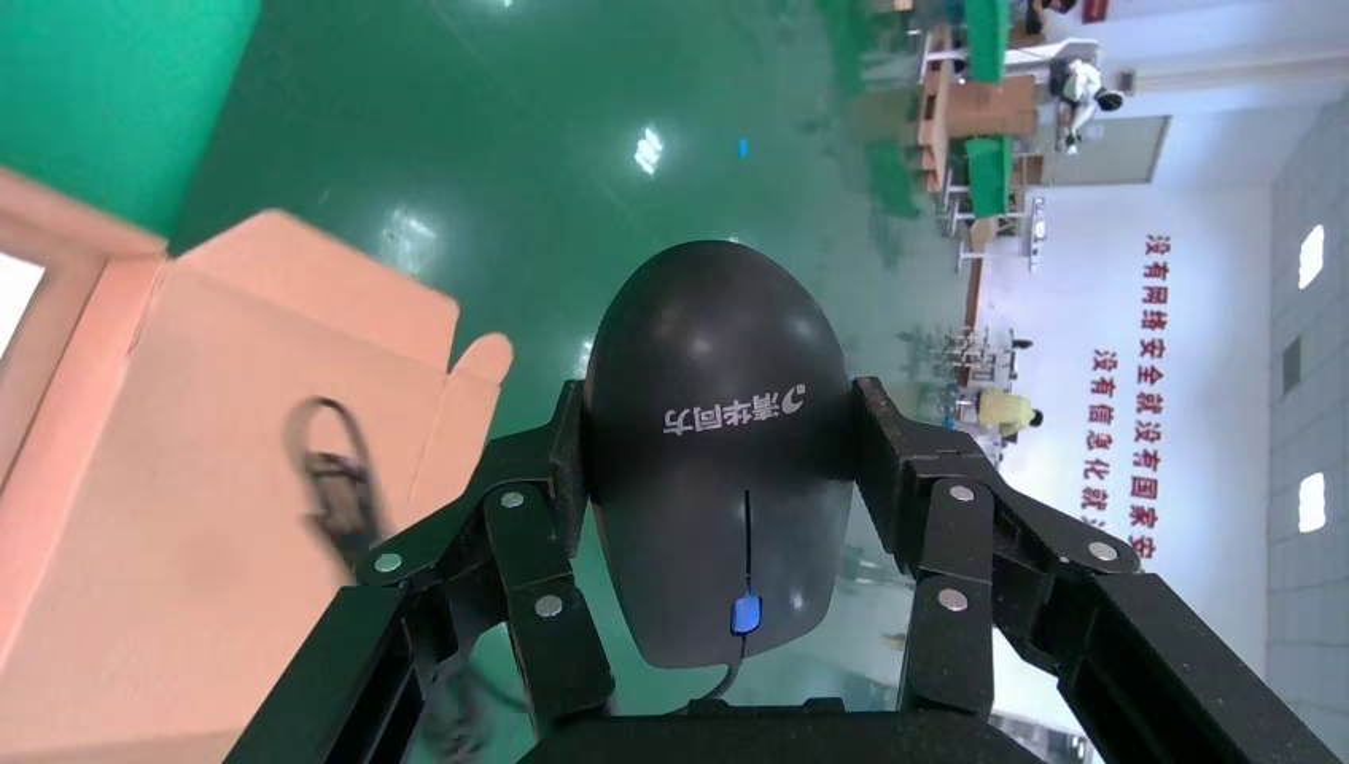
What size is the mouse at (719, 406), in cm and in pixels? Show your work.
Actual size ≈ 9.0 cm
Opposite edges: (717, 240), (724, 662)
Size in pixels = √((724 − 717)² + (662 − 240)²) = 422 px
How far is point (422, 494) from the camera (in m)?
0.45
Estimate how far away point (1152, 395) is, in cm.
469.0
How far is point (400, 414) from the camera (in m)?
0.43
